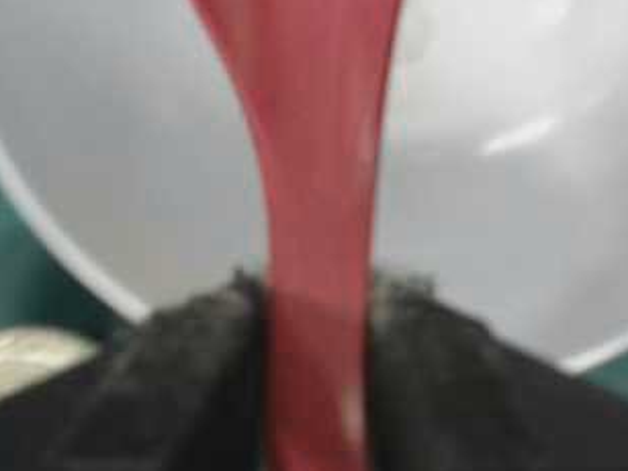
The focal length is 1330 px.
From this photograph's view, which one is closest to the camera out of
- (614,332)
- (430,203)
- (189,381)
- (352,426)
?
(189,381)

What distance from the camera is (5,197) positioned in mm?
304

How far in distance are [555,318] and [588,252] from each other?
0.54 inches

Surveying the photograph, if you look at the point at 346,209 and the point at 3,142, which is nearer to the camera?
the point at 346,209

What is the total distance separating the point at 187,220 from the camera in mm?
236

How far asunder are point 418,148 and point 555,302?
44 mm

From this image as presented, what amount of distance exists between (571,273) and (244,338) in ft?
0.372

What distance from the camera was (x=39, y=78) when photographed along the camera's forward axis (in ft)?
0.766

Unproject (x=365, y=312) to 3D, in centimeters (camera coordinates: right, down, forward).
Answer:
(0.5, 0.8, 13.2)

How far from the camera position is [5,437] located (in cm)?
9.4

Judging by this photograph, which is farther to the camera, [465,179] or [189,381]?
[465,179]

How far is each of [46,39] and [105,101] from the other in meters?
0.015

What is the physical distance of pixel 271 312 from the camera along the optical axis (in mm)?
133

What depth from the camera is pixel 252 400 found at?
5.01 inches

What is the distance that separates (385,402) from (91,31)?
140 millimetres

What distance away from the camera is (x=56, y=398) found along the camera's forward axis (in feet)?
0.339

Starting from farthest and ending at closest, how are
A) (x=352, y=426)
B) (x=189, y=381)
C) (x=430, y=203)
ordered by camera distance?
1. (x=430, y=203)
2. (x=352, y=426)
3. (x=189, y=381)

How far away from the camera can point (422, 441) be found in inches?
4.11

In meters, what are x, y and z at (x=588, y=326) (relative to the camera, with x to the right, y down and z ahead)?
(0.045, 0.015, 0.216)

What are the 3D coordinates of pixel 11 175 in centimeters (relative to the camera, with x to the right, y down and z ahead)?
(-5.1, -1.0, 22.4)

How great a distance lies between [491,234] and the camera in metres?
0.236

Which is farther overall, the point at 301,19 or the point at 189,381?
the point at 301,19

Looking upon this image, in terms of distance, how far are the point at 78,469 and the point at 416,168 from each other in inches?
6.50
